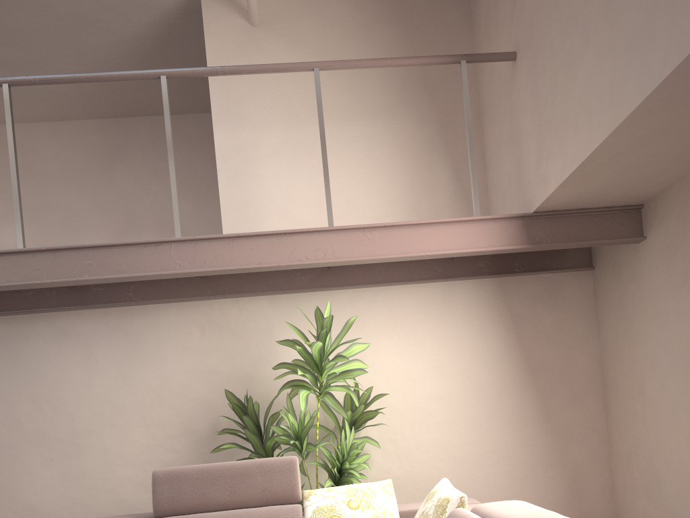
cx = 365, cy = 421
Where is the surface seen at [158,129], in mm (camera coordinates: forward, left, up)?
(5959, 2026, 2851)

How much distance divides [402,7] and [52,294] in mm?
3195

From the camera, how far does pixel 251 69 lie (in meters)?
3.51

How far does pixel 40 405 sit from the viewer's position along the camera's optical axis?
162 inches

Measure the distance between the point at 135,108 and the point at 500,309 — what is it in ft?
13.4

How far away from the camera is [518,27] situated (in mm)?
3557

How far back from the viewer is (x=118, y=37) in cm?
476

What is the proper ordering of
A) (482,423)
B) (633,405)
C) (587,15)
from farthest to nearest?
(482,423), (633,405), (587,15)

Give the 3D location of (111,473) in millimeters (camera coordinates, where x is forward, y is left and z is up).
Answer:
(4135, 1721, -343)

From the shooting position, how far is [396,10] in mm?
4399

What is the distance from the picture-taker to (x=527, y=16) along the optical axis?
134 inches

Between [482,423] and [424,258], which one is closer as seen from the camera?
[424,258]

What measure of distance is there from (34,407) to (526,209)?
343 centimetres

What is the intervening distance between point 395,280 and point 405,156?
93 cm

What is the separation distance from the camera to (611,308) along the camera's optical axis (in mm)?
4164

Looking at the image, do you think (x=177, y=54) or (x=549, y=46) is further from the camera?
(x=177, y=54)

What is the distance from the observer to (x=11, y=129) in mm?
3421

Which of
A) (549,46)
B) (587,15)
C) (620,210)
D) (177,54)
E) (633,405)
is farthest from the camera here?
(177,54)

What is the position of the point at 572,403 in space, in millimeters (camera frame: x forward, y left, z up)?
(4375, -1481, 134)

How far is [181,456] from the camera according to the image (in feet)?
13.7

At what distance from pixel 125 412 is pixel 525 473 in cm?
281

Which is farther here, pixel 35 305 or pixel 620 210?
pixel 35 305

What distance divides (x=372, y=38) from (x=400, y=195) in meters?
1.14
